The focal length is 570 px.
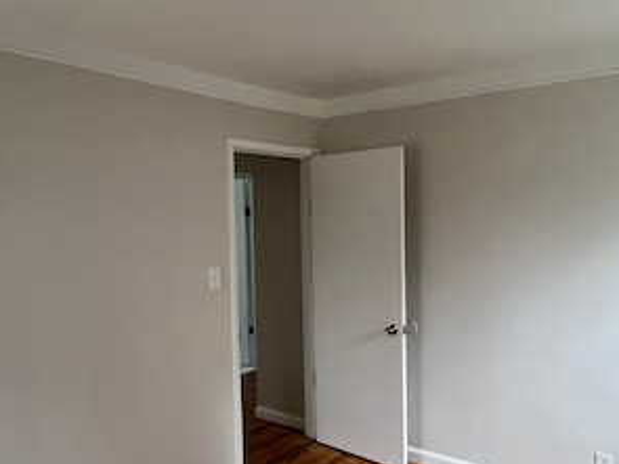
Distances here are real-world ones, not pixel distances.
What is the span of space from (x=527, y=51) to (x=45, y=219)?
7.53 feet

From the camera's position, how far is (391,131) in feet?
11.5

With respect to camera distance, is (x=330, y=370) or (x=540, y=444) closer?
(x=540, y=444)

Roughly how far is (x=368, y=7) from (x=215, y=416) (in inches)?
87.3

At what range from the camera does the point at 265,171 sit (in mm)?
4367

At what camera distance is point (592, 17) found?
230 cm

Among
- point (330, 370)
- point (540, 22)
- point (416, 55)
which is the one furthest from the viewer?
point (330, 370)

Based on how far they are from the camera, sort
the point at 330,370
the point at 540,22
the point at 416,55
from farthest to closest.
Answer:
the point at 330,370, the point at 416,55, the point at 540,22

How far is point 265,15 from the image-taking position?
2237mm

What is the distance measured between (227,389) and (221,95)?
162 centimetres

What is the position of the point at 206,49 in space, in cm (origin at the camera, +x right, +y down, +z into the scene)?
(-45, -81, 265)

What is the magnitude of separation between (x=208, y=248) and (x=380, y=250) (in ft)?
3.31

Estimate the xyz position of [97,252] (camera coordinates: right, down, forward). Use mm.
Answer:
(-935, 102, 2597)

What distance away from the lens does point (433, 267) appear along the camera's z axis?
11.0 ft

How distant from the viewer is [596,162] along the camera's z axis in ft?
9.04

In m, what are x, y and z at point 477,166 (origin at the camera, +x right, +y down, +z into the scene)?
(0.93, -0.35, 3.16)

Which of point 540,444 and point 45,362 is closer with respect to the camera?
point 45,362

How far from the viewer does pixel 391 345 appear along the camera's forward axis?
11.1 ft

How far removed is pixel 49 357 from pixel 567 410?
2492 mm

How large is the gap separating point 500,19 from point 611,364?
1.70 m

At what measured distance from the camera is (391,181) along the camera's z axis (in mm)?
3338

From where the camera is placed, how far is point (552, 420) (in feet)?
9.57

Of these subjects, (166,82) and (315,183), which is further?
(315,183)
